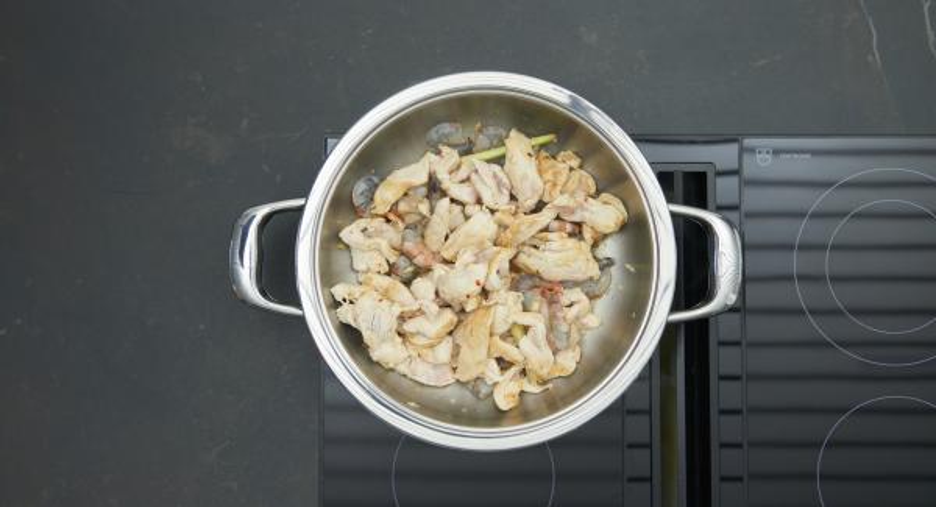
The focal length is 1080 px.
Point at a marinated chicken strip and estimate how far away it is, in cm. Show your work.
Pixel: (559, 259)
Endpoints: (514, 258), (596, 264)
Size in the image = sqrt((596 - 514)**2 + (264 - 258)**2) = 82 px
Physical size ~ 6.8 cm
Depth = focal length * physical size / size in the image = 1080 * 6.8 / 82 = 89.6 cm
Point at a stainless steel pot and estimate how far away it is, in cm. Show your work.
Pixel: (615, 311)
Endpoints: (236, 241), (737, 278)
Size in the image = sqrt((737 - 236)**2 + (278 - 241)**2) = 502 px
Physical size ~ 40.3 cm
Depth = focal length * physical size / size in the image = 1080 * 40.3 / 502 = 86.7 cm
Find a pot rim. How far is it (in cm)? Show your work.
Pixel: (425, 421)
Endpoints: (453, 446), (521, 75)
Size in the image = sqrt((521 - 453)**2 + (446 - 75)**2) = 377 px
Physical size ~ 29.6 cm
Depth = focal length * physical size / size in the image = 1080 * 29.6 / 377 = 84.8 cm
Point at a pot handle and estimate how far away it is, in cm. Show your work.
Pixel: (718, 264)
Endpoints: (713, 314), (715, 214)
Size in the image = sqrt((715 - 713)**2 + (314 - 214)**2) = 100 px
Physical size ~ 8.0 cm
Depth = focal length * physical size / size in the image = 1080 * 8.0 / 100 = 86.4 cm
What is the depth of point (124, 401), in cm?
107.5
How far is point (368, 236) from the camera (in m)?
0.904
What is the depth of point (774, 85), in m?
1.068
